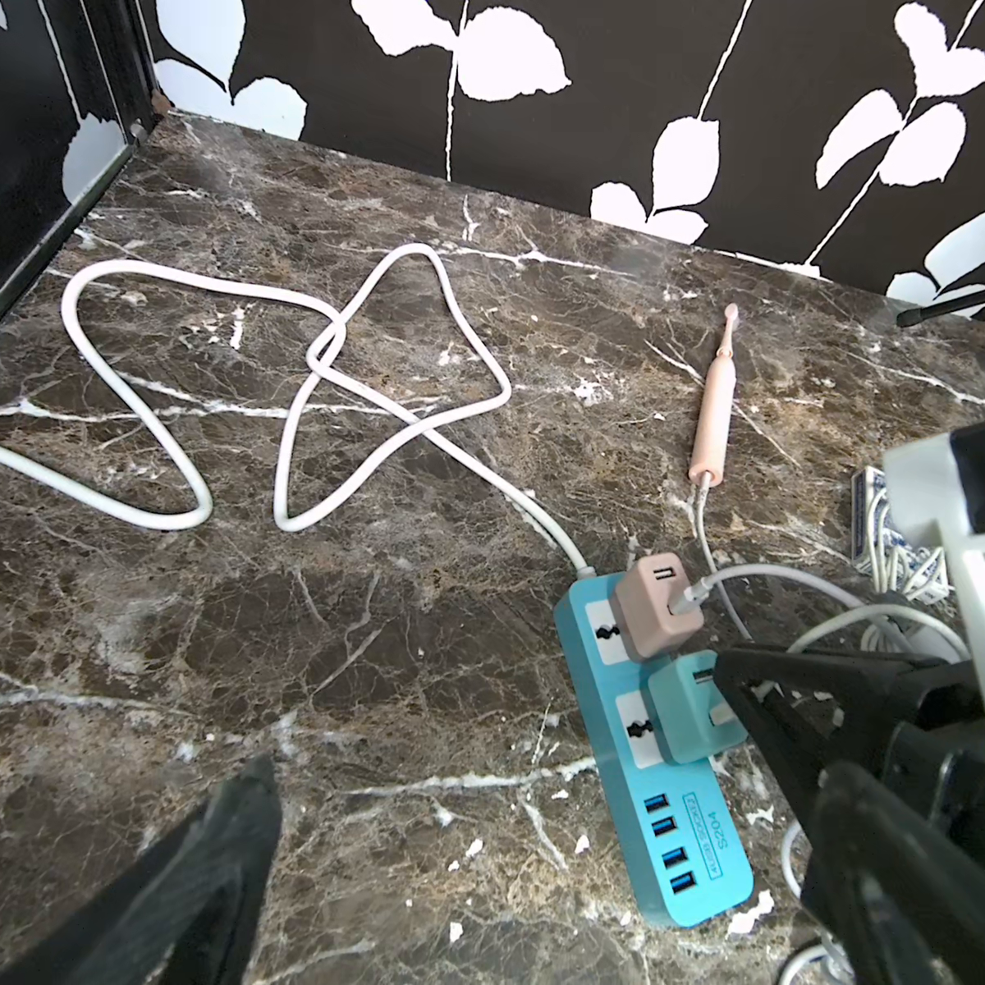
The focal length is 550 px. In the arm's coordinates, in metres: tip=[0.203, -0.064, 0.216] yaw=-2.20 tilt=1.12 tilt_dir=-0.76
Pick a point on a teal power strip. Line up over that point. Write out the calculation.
Teal power strip: at (684, 856)
Spot straight below the gripper: (422, 864)
Gap right in the image ≈ 0.119 m
Gap up in the image ≈ 0.003 m
Image right, in the arm's axes = (cos(yaw), sin(yaw)) = (cos(-2.20), sin(-2.20)) = (-0.589, -0.808)
Image up, in the arm's axes = (-sin(yaw), cos(yaw)) = (0.808, -0.589)
Move = gap right × image right + gap up × image up = 0.119 × (-0.589, -0.808) + 0.003 × (0.808, -0.589) = (-0.068, -0.098) m
Target = tip + move = (0.203, -0.064) + (-0.068, -0.098) = (0.135, -0.162) m
Length of the move = √((-0.068)² + (-0.098)²) = 0.119 m
Lined up already (within 0.02 m)? 0.119 ≥ 0.02, so no
